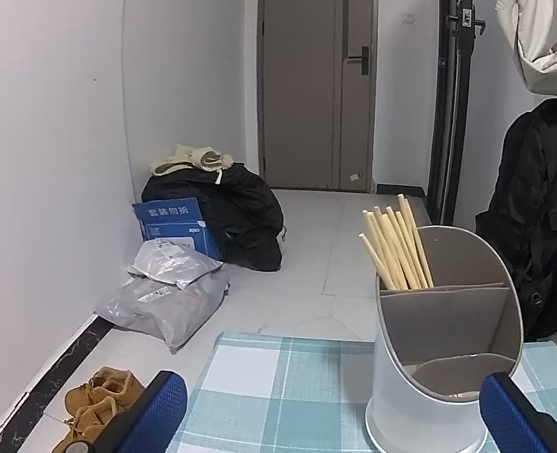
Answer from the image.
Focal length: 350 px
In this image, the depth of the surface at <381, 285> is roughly 9in.
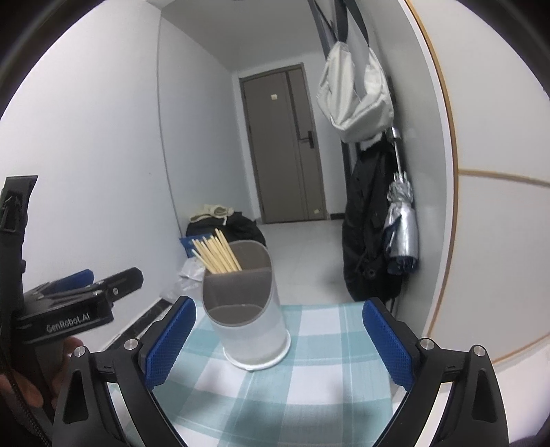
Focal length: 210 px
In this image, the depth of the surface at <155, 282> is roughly 45in.
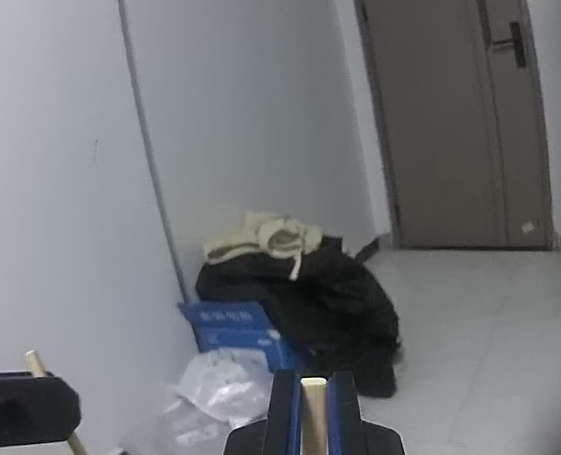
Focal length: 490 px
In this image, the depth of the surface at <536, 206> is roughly 83in.
